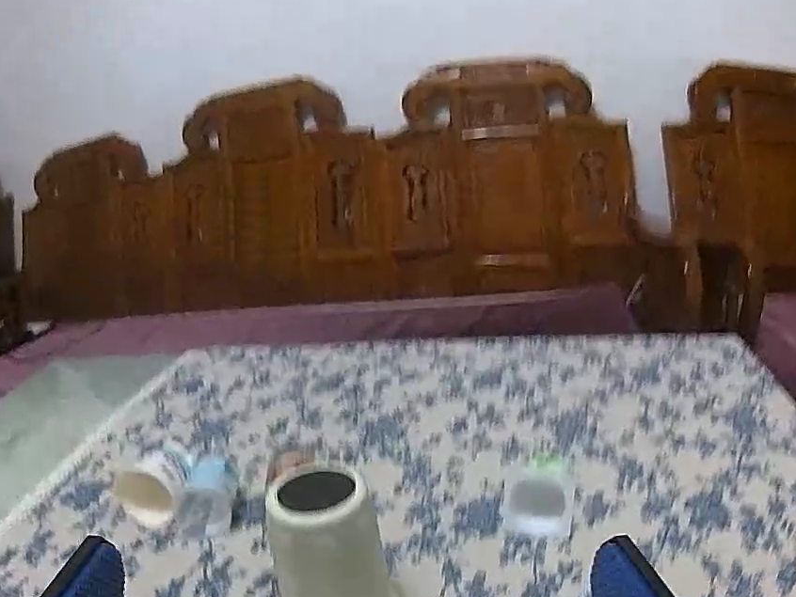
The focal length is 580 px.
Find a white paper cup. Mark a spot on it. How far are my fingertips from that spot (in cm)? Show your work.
Where the fingertips would meet: at (361, 542), depth ~ 12.9 cm
White paper cup: at (149, 489), depth ~ 57.8 cm
Forward = object depth - fingertip depth = 57.8 - 12.9 = 44.9 cm
Right of the fingertips ~ -22.1 cm
Down from the fingertips ~ 7.6 cm
Straight-line distance = sqrt(forward**2 + right**2 + down**2) = sqrt(44.9**2 + (-22.1)**2 + 7.6**2) = 50.6 cm
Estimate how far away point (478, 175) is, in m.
1.487
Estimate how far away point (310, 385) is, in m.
0.864
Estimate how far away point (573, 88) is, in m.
1.342
